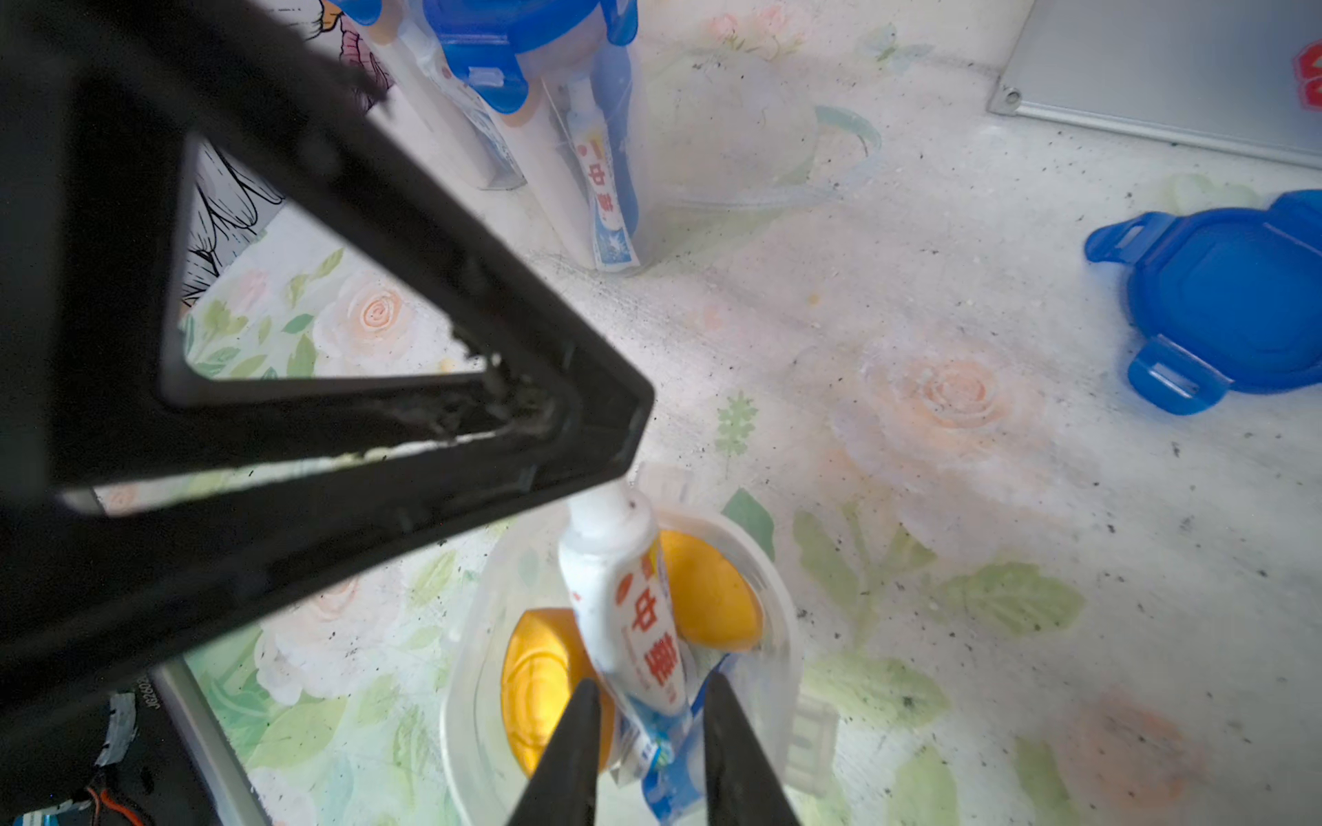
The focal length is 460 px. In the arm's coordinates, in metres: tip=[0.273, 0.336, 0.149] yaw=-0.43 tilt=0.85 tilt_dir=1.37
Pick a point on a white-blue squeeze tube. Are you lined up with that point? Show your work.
White-blue squeeze tube: at (617, 592)
Where the gripper would land if lowered vertically: (721, 651)
Error right in the image ≈ -0.004 m
Error up in the image ≈ 0.018 m
Image right, in the arm's axes = (cos(yaw), sin(yaw)) = (cos(-0.43), sin(-0.43)) = (0.909, -0.417)
Image up, in the arm's axes = (-sin(yaw), cos(yaw)) = (0.417, 0.909)
Move = error right × image right + error up × image up = -0.004 × (0.909, -0.417) + 0.018 × (0.417, 0.909) = (0.004, 0.018) m
Target = tip + move = (0.273, 0.336) + (0.004, 0.018) = (0.277, 0.354) m
Length of the move = √(0.004² + 0.018²) = 0.018 m
Lined up (within 0.02 m)? 0.018 < 0.02, so yes
